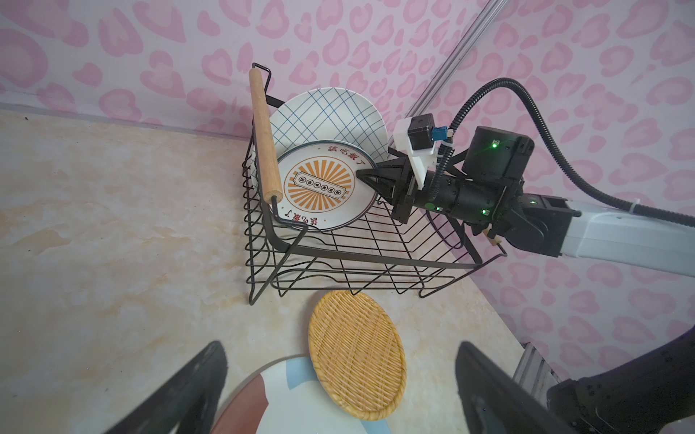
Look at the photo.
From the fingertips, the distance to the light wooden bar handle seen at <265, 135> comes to 23 cm.
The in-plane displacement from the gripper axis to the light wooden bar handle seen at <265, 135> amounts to 8 cm to the left and 4 cm up.
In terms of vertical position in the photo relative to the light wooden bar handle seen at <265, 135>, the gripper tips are further down.
